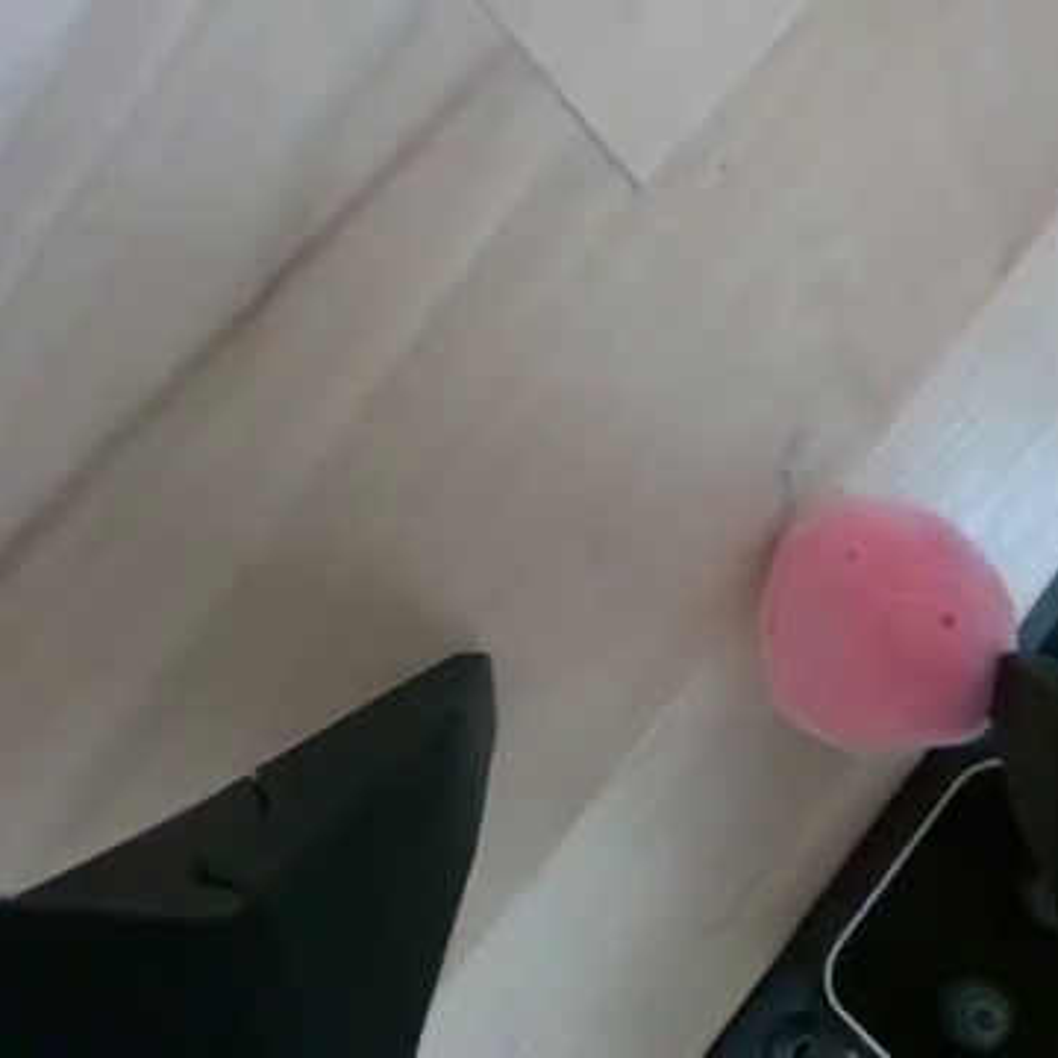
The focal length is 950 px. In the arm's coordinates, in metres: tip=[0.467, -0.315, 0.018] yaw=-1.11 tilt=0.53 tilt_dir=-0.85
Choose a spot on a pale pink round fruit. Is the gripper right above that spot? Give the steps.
Pale pink round fruit: pixel (889, 624)
Going straight down, the gripper lands at: (686, 666)
Gap right in the image ≈ 0.014 m
Gap up in the image ≈ 0.010 m
Image right, in the arm's axes = (cos(yaw), sin(yaw)) = (cos(-1.11), sin(-1.11)) = (0.445, -0.896)
Image up, in the arm's axes = (-sin(yaw), cos(yaw)) = (0.896, 0.445)
Move = gap right × image right + gap up × image up = 0.014 × (0.445, -0.896) + 0.010 × (0.896, 0.445) = (0.015, -0.008) m
New position = tip + move = (0.467, -0.315) + (0.015, -0.008) = (0.482, -0.323) m
Distance to move = √(0.015² + (-0.008)²) = 0.017 m
Lined up (within 0.02 m)? 0.017 < 0.02, so yes
